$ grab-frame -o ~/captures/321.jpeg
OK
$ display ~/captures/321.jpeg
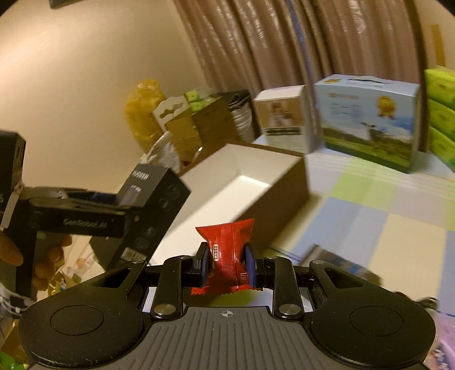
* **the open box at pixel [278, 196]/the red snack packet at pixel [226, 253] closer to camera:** red snack packet
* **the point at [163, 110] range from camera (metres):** 1.443
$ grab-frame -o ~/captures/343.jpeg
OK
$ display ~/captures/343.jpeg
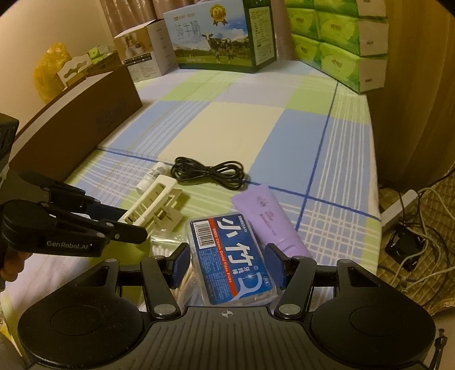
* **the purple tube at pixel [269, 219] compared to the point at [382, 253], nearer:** purple tube at pixel [269, 219]
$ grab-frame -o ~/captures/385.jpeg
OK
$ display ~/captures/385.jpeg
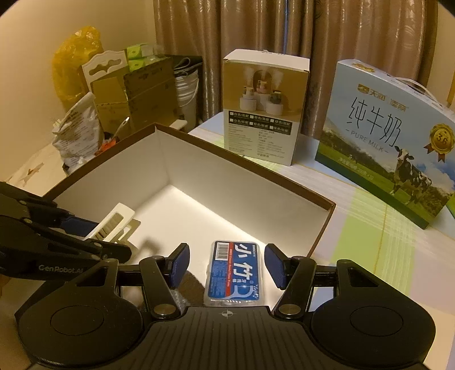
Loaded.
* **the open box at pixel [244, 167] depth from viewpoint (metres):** 0.213
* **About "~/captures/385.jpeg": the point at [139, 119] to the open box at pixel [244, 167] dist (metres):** 0.912
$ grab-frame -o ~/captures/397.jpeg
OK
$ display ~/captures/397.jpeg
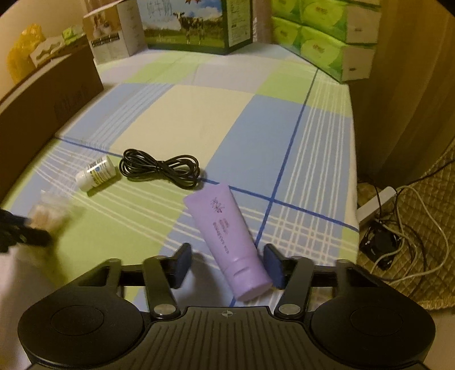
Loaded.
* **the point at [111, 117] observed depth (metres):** 0.299
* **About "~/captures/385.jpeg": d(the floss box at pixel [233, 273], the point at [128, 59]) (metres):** 1.319
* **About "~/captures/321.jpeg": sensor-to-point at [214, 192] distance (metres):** 0.590
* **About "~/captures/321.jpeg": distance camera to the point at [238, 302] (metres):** 0.325
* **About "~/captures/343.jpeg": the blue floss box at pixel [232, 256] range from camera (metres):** 0.139
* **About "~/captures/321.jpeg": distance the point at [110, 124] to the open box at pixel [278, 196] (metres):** 1.576
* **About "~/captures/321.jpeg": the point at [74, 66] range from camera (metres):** 1.048
